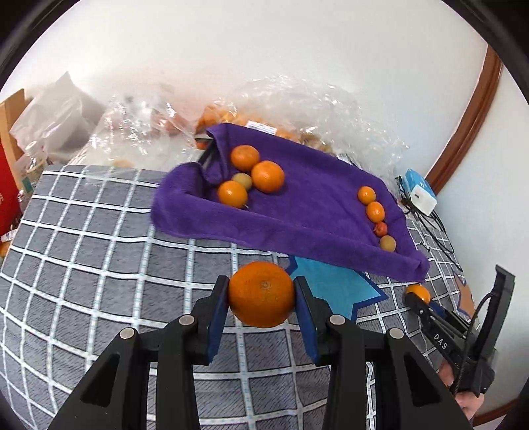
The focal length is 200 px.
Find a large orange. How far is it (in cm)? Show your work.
Location: (245, 157)
Opposite edges: (234, 167), (254, 147)
Span in pixels = sqrt((254 - 234)**2 + (167 - 147)**2) = 28 px
Actual span ~ 3.9 cm
Depth = focal length * actual span / span in pixels = 200 * 3.9 / 28 = 27.9 cm
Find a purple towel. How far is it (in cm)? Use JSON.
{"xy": [316, 218], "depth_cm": 26.1}
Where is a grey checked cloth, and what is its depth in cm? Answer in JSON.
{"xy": [89, 269], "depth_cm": 13.6}
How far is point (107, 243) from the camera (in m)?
0.159
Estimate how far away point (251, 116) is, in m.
0.349
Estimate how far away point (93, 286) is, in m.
0.129
